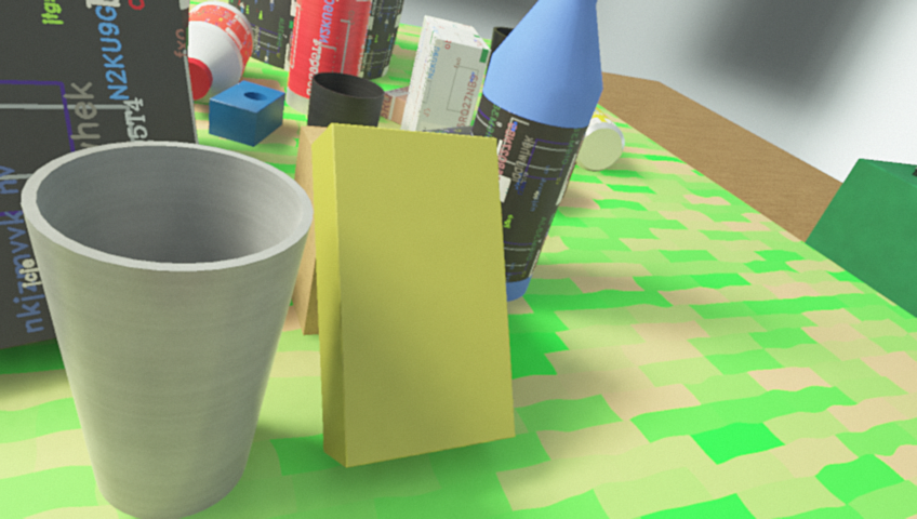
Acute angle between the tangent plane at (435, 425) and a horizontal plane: 51°
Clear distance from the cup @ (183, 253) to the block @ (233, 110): 26.8 cm
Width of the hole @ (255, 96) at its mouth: 1.8 cm
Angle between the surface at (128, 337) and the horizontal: 84°
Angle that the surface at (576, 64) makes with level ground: 64°
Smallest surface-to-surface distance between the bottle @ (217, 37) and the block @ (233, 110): 0.6 cm
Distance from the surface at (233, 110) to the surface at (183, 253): 27.8 cm
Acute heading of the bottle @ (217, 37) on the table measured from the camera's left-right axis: 81°
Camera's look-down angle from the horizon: 30°
